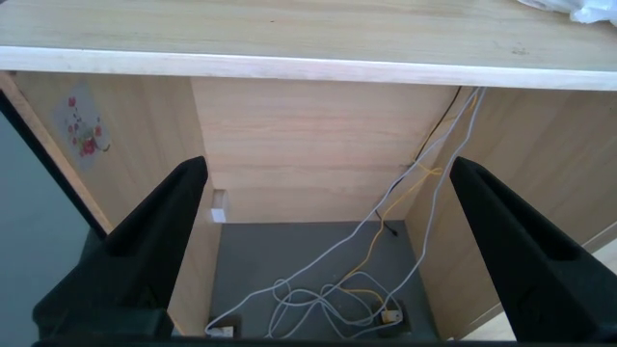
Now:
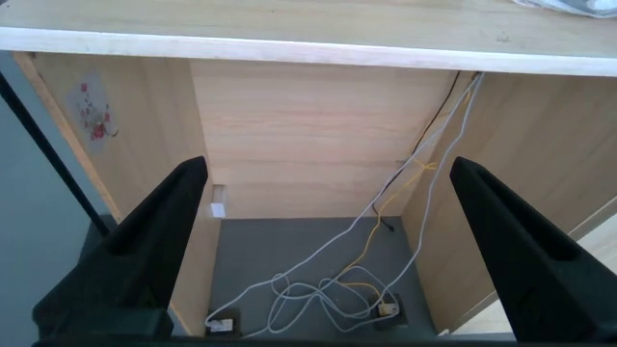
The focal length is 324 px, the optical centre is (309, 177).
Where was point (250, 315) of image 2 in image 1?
[251, 323]
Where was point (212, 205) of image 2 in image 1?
[212, 210]
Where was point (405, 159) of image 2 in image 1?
[409, 164]
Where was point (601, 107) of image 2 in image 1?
[615, 114]
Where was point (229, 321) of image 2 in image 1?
[230, 329]
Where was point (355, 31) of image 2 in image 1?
[360, 44]
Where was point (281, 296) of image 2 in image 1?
[283, 303]
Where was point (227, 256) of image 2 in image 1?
[227, 262]
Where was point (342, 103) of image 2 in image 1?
[345, 108]
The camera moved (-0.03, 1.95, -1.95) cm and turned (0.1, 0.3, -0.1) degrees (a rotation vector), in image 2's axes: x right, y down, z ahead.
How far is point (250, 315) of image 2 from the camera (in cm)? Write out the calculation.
In image 1: (251, 323)
Lens distortion: small
With the camera's turn undone = (251, 323) rotated by (-0.1, -0.3, 0.1) degrees = (249, 324)
Disparity in y = 324 - 315 = 9 px, too small to triangulate
Estimated depth ≈ 107.1 cm
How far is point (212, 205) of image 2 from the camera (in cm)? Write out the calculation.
In image 1: (212, 210)
Lens distortion: small
With the camera's turn undone = (212, 210) rotated by (-0.1, -0.3, 0.1) degrees = (210, 210)
Disparity in y = 210 - 205 = 5 px, too small to triangulate
Estimated depth ≈ 108.1 cm
